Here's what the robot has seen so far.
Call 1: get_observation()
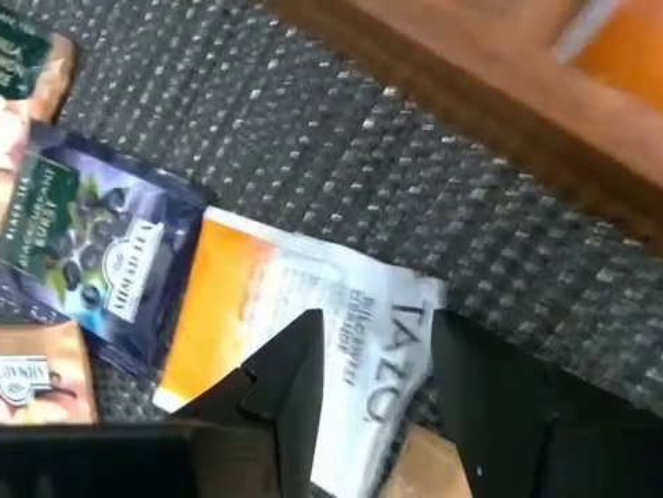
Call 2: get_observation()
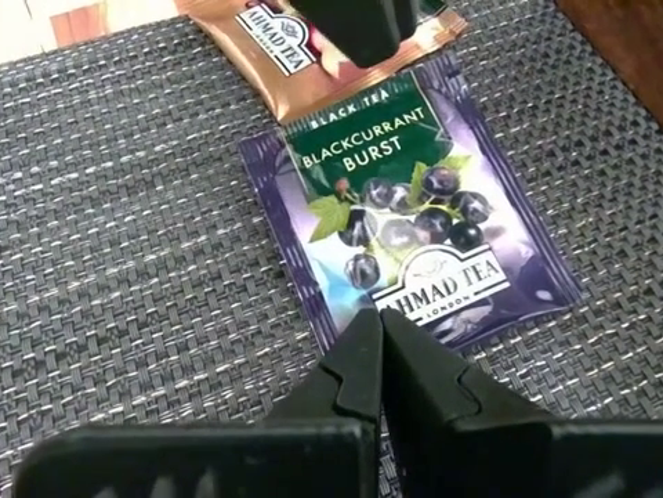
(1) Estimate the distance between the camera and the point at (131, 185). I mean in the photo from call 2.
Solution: 122 millimetres
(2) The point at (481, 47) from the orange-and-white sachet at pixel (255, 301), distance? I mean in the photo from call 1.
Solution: 91 millimetres
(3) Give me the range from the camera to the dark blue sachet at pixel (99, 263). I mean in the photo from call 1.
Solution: 155 millimetres
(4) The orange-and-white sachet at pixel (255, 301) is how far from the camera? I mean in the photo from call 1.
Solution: 133 millimetres
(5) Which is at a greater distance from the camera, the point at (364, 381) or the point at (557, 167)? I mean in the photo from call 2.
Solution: The point at (557, 167)
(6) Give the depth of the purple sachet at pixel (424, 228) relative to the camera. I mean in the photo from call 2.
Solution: 115 millimetres
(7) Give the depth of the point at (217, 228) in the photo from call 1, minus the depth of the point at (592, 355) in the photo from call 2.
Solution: 33 millimetres
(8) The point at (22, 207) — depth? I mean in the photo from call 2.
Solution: 119 millimetres
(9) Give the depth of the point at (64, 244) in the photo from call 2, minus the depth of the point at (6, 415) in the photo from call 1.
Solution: -51 millimetres
